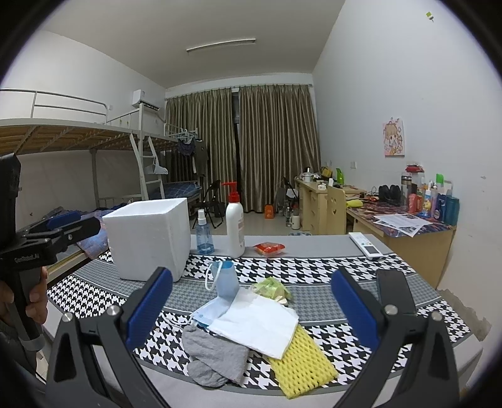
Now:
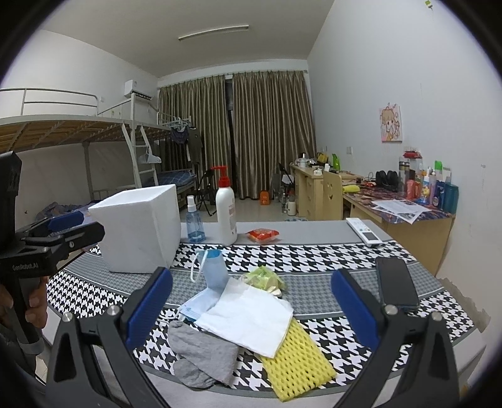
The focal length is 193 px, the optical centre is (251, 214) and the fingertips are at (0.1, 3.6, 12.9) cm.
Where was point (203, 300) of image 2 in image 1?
[214, 307]
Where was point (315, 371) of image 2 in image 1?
[319, 371]
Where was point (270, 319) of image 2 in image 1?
[277, 324]
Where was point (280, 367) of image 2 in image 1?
[287, 367]
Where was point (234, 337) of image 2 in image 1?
[244, 341]
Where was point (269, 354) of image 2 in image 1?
[276, 356]
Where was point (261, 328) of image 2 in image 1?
[269, 332]
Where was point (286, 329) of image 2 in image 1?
[292, 333]
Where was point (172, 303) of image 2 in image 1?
[184, 310]
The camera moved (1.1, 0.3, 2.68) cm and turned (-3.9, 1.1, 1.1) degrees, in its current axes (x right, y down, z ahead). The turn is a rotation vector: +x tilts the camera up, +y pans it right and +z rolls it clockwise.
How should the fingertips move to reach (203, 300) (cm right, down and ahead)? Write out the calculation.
In image 1: (214, 307)
Lens distortion: too large to triangulate
Depth by eye ~ 27.9 cm
Right of the camera ~ -7.7 cm
Down from the camera ~ 13.7 cm
From the fingertips = (right, down, depth) - fingertips = (-7.7, 13.7, 27.9) - (0.1, 3.6, 12.9) = (-7.8, 10.1, 15.0) cm
Between the fingers? no
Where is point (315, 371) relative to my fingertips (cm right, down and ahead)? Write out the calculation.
In image 1: (319, 371)
Lens distortion: too large to triangulate
Depth by eye ~ 14.8 cm
Right of the camera ~ 7.0 cm
Down from the camera ~ 17.1 cm
From the fingertips = (right, down, depth) - fingertips = (7.0, 17.1, 14.8) - (0.1, 3.6, 12.9) = (6.9, 13.5, 1.9) cm
Between the fingers? no
